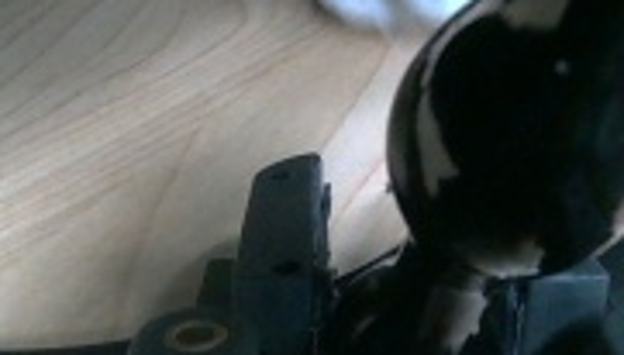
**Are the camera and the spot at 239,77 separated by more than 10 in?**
no

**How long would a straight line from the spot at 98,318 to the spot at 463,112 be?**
~3.1 in

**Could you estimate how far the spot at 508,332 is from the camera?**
~3.2 in

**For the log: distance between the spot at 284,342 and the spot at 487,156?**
~1.2 in

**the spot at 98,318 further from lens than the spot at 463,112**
yes

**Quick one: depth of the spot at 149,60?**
~6.4 in

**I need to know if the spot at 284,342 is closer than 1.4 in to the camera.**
no

